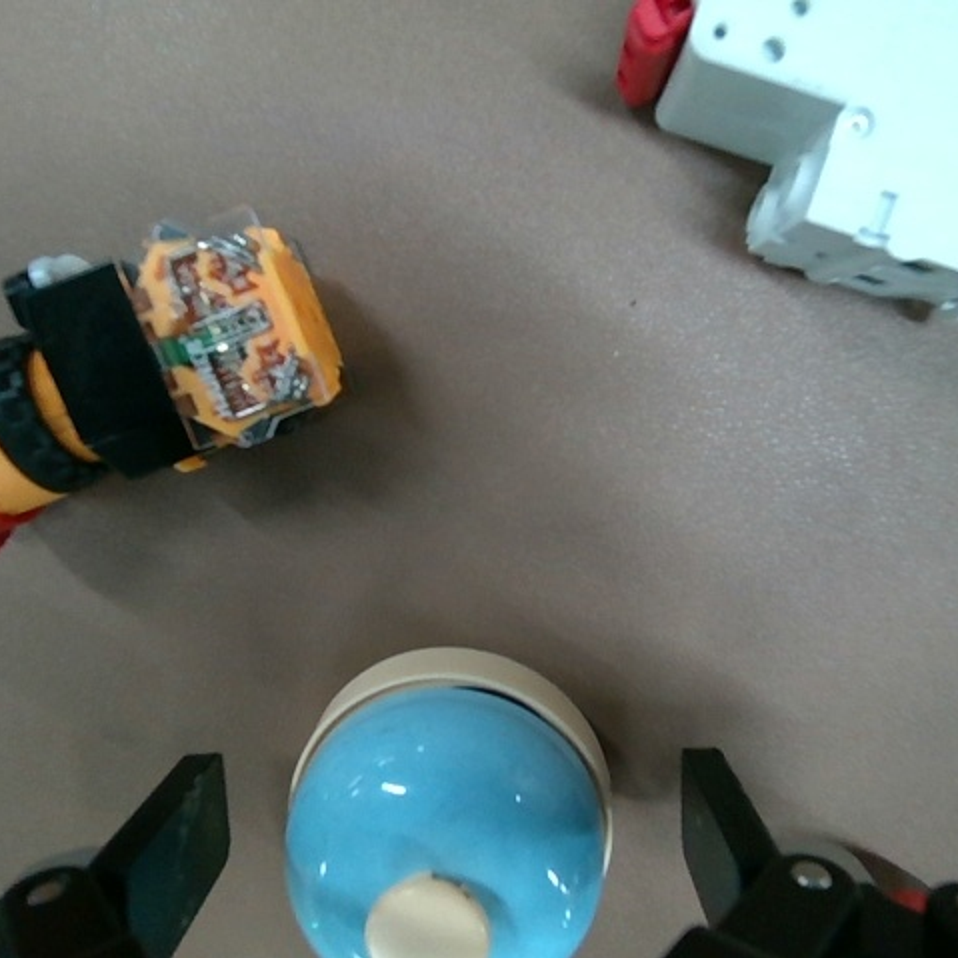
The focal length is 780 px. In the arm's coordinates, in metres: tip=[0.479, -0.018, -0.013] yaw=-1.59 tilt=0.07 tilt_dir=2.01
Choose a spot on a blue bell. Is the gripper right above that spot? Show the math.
Blue bell: at (449, 821)
Spot straight below the gripper: (453, 764)
Gap right in the picture ~ 0.004 m
Gap up in the picture ~ 0.011 m, ignoring height (the point only appears below the landing spot because of the viewpoint)
Picture right, in the arm's axes = (cos(yaw), sin(yaw)) = (cos(-1.59), sin(-1.59)) = (-0.019, -1.000)
Picture up, in the arm's axes = (-sin(yaw), cos(yaw)) = (1.000, -0.019)
Move = gap right * picture right + gap up * picture up = 0.004 * (-0.019, -1.000) + 0.011 * (1.000, -0.019) = (0.011, -0.004) m
New position = tip + move = (0.479, -0.018) + (0.011, -0.004) = (0.490, -0.022) m
Length of the move = sqrt(0.011**2 + (-0.004)**2) = 0.012 m
Lined up (within 0.02 m)? 0.012 < 0.02, so yes
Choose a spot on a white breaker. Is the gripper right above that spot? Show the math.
White breaker: at (911, 151)
Spot straight below the gripper: (453, 764)
Gap right in the picture ~ 0.070 m
Gap up in the picture ~ 0.111 m
Picture right, in the arm's axes = (cos(yaw), sin(yaw)) = (cos(-1.59), sin(-1.59)) = (-0.019, -1.000)
Picture up, in the arm's axes = (-sin(yaw), cos(yaw)) = (1.000, -0.019)
Move = gap right * picture right + gap up * picture up = 0.070 * (-0.019, -1.000) + 0.111 * (1.000, -0.019) = (0.110, -0.072) m
New position = tip + move = (0.479, -0.018) + (0.110, -0.072) = (0.589, -0.090) m
Length of the move = sqrt(0.110**2 + (-0.072)**2) = 0.131 m
Lined up (within 0.02 m)? 0.131 >= 0.02, so no
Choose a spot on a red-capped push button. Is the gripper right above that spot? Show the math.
Red-capped push button: at (101, 391)
Spot straight below the gripper: (453, 764)
Gap right in the picture ~ -0.050 m
Gap up in the picture ~ 0.080 m
Picture right, in the arm's axes = (cos(yaw), sin(yaw)) = (cos(-1.59), sin(-1.59)) = (-0.019, -1.000)
Picture up, in the arm's axes = (-sin(yaw), cos(yaw)) = (1.000, -0.019)
Move = gap right * picture right + gap up * picture up = -0.050 * (-0.019, -1.000) + 0.080 * (1.000, -0.019) = (0.081, 0.048) m
New position = tip + move = (0.479, -0.018) + (0.081, 0.048) = (0.560, 0.030) m
Length of the move = sqrt(0.081**2 + 0.048**2) = 0.094 m
Lined up (within 0.02 m)? 0.094 >= 0.02, so no
